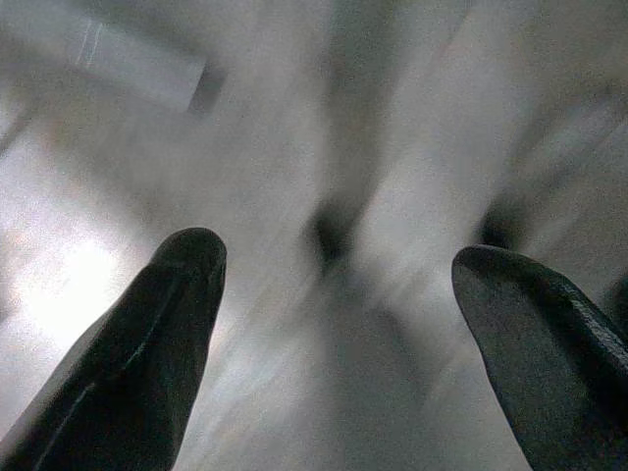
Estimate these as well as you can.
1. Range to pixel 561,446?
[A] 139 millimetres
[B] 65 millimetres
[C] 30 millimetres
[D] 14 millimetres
[B] 65 millimetres
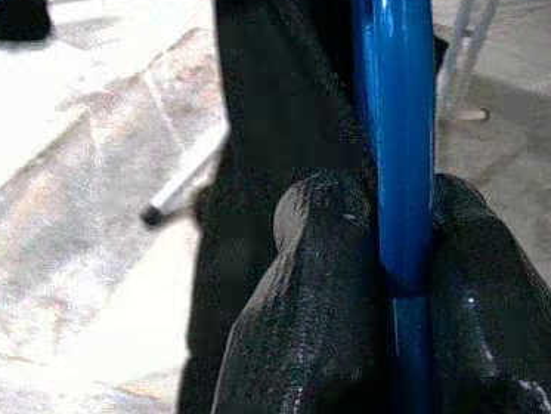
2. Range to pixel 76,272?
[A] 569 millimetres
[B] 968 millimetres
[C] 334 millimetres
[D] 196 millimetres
[B] 968 millimetres
